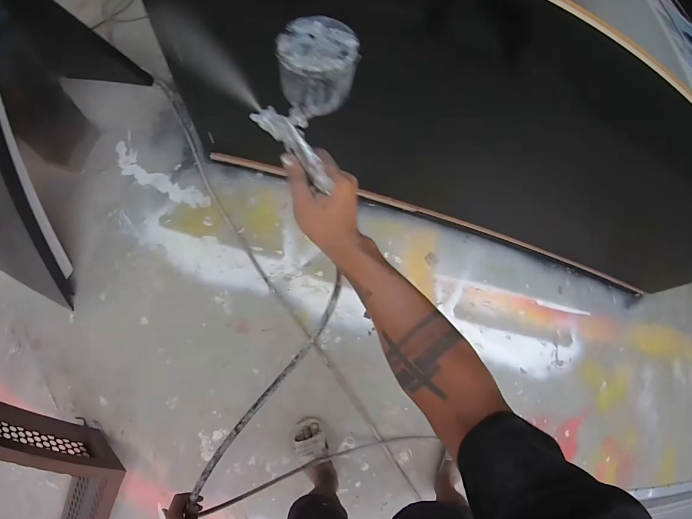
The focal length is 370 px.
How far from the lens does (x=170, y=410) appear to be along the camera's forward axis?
1038mm

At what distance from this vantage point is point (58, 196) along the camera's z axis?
113.1 cm

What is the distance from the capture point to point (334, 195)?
413 mm

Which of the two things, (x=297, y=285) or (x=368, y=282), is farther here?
(x=297, y=285)

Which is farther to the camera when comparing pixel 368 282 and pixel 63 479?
pixel 63 479

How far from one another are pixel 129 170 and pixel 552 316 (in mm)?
1756

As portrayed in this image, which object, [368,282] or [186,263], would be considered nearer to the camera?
[368,282]

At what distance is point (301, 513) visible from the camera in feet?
1.985

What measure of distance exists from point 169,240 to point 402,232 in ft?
2.692

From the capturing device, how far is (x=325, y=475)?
98.6cm

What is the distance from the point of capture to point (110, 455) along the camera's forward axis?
0.861 m

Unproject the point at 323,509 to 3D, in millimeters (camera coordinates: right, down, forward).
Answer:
(-36, 504, 616)

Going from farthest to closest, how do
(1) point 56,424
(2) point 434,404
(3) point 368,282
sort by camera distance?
1. (1) point 56,424
2. (3) point 368,282
3. (2) point 434,404

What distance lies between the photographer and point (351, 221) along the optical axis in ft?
1.398

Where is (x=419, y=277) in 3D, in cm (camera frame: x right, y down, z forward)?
(25.7, 6.2, 126.2)

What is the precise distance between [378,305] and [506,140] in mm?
2016

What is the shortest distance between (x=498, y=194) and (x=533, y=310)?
3.545 feet

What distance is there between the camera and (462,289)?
1.257 metres

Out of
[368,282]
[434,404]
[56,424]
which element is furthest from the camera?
[56,424]

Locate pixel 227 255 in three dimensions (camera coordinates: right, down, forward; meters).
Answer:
(-0.400, -0.015, 1.196)

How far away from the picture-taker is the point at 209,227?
121.4cm

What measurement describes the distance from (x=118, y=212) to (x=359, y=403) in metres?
1.119

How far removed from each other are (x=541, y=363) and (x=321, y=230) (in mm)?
1195
